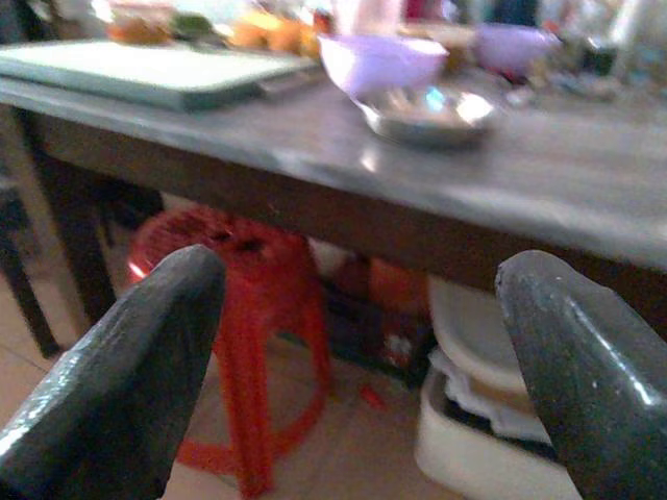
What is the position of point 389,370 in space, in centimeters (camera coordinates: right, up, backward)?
(13.4, -30.5, -100.9)

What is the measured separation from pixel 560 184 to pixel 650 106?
15.17 inches

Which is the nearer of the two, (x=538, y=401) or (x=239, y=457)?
(x=538, y=401)

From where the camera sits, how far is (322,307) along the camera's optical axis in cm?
81.7

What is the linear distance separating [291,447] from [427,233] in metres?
0.63

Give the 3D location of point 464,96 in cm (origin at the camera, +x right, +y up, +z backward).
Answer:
(13.0, 14.7, -41.8)

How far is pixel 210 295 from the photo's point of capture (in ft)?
0.29

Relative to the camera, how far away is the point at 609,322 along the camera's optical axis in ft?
0.22

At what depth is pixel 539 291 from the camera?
0.262 ft

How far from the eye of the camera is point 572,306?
7.2 cm

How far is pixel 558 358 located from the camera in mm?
75

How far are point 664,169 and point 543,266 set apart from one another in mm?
367

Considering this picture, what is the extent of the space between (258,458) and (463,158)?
0.64 metres

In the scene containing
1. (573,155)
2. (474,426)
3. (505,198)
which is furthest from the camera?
(474,426)

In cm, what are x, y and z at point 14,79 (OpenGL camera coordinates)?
(-39.0, 20.0, -51.3)

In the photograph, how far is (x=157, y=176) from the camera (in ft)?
1.56

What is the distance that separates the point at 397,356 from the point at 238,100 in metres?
0.73

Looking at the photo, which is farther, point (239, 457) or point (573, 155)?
point (239, 457)

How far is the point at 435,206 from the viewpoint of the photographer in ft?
1.00

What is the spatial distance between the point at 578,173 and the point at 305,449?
768mm

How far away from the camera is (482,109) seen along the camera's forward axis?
399 millimetres

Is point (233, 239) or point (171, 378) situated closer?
point (171, 378)

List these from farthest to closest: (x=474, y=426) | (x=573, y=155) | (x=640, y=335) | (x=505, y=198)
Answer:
(x=474, y=426)
(x=573, y=155)
(x=505, y=198)
(x=640, y=335)
